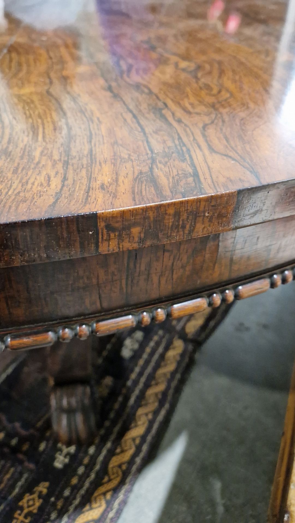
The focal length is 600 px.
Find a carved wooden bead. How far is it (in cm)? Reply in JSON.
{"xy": [31, 341], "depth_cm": 46.0}
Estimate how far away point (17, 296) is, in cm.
44.5
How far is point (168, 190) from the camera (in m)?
0.43
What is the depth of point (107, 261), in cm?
44.7
